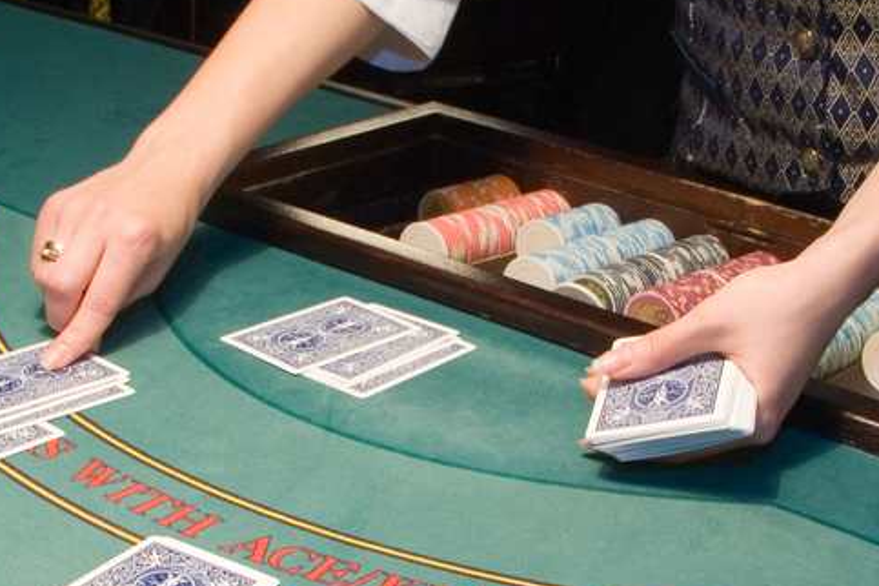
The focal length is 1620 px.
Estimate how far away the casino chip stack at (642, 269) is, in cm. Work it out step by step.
Endpoints: (571, 298), (721, 242)
Actual size ≈ 14.4 cm
Apparent size = √((721 - 571)² + (298 - 242)²) = 160 px
Depth = focal length × actual size / apparent size = 1620 × 14.4 / 160 = 145.8 cm
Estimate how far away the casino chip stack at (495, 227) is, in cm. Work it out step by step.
Endpoints: (405, 244), (569, 202)
Actual size ≈ 16.3 cm
Apparent size = √((569 - 405)² + (244 - 202)²) = 169 px
Depth = focal length × actual size / apparent size = 1620 × 16.3 / 169 = 156.2 cm
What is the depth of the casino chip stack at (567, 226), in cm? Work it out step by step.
Endpoints: (514, 246), (617, 212)
Actual size ≈ 10.4 cm
Apparent size = √((617 - 514)² + (246 - 212)²) = 108 px
Depth = focal length × actual size / apparent size = 1620 × 10.4 / 108 = 156.0 cm
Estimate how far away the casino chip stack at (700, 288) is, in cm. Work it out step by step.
Endpoints: (629, 318), (772, 255)
Actual size ≈ 13.5 cm
Apparent size = √((772 - 629)² + (318 - 255)²) = 156 px
Depth = focal length × actual size / apparent size = 1620 × 13.5 / 156 = 140.2 cm
